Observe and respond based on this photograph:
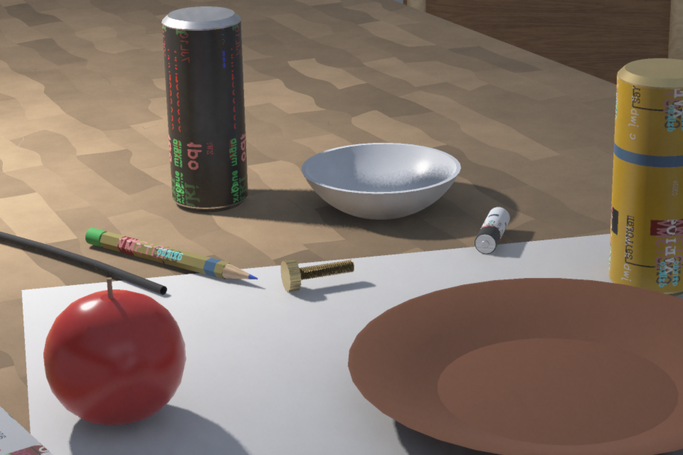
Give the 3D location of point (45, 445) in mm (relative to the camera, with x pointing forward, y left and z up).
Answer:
(793, 146, -108)

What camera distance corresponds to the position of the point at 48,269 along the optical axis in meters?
1.013

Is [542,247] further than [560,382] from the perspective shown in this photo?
Yes

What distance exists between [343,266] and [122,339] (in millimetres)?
227

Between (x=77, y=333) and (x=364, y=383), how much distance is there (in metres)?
0.145

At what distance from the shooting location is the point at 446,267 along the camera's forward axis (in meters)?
1.001

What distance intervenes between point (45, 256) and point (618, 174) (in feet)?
1.210

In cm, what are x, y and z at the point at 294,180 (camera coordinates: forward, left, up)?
(116.7, 3.4, 3.4)

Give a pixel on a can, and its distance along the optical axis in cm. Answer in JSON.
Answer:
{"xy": [205, 108], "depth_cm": 107.6}

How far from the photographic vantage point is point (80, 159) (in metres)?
1.222

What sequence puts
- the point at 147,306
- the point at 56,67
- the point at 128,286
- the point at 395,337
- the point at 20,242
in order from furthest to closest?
the point at 56,67 → the point at 20,242 → the point at 128,286 → the point at 395,337 → the point at 147,306

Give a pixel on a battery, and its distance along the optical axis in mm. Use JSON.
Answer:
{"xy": [491, 230], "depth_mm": 1021}

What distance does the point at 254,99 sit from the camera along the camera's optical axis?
1367 mm

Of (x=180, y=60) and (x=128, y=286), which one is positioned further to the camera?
(x=180, y=60)

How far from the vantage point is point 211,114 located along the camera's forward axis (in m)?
1.078

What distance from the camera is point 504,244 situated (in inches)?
40.80

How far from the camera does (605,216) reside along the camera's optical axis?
108.4cm

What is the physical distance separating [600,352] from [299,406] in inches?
6.66

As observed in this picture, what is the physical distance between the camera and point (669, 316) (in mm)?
885
